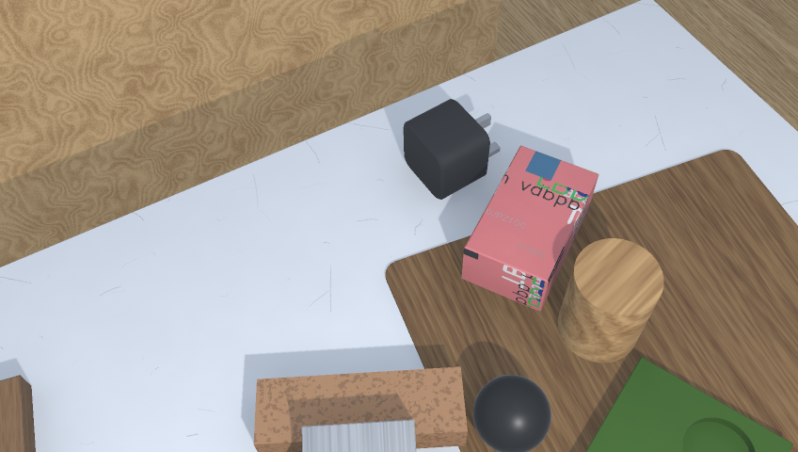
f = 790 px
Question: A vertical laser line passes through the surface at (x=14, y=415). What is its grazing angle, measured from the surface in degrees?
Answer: 88

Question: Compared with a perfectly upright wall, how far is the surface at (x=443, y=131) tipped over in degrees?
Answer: 90

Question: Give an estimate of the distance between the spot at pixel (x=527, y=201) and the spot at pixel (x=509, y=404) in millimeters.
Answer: 128

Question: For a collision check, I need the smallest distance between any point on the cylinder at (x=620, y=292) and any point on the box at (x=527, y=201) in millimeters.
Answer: 10

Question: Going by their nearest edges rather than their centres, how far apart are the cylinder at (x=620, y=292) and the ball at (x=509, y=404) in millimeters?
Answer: 39

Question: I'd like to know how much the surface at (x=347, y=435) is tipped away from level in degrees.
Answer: 18

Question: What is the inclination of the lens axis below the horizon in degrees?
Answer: 56

